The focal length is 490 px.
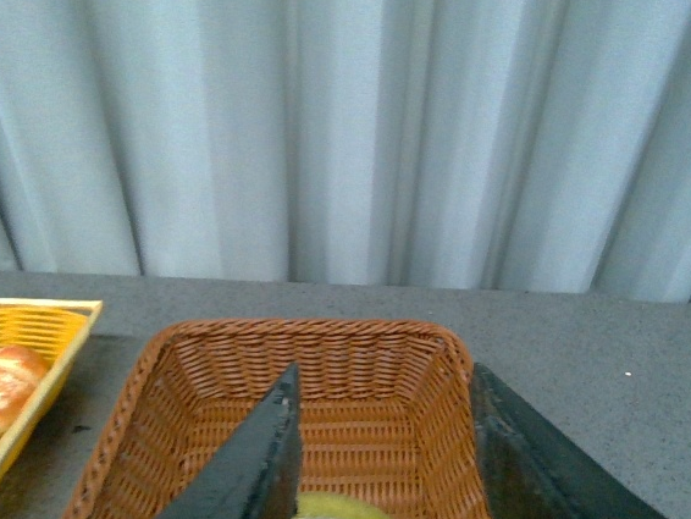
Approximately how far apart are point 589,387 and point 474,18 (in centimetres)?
35.0

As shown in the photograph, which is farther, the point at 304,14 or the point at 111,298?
the point at 111,298

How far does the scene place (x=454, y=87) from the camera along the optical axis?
0.48m

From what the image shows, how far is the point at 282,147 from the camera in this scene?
498 millimetres

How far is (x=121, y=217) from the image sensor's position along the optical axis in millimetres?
528

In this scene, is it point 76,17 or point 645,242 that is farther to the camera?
point 645,242

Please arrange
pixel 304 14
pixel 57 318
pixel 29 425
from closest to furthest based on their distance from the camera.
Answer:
pixel 29 425, pixel 57 318, pixel 304 14

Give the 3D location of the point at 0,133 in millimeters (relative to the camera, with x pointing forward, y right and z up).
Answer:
(486, -351, 128)

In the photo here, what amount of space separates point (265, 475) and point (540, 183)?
54.0cm

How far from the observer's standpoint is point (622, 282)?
0.60 metres

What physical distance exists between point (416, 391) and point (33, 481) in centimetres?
29.0

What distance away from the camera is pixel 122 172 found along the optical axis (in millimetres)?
516

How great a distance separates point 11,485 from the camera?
0.34 metres

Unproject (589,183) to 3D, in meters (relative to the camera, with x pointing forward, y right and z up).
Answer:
(0.508, 0.253, 0.079)

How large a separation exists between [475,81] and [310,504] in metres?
0.40

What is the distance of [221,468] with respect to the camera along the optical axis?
0.07 metres

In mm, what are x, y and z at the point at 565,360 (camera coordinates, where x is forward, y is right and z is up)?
(471, 213, -98)

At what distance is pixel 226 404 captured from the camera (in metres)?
0.39

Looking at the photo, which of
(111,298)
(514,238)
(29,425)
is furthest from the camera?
(514,238)

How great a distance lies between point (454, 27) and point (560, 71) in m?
0.12

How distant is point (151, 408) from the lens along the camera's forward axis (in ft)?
1.10

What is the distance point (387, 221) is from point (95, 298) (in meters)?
0.34

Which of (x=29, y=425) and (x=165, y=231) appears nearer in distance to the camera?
(x=29, y=425)
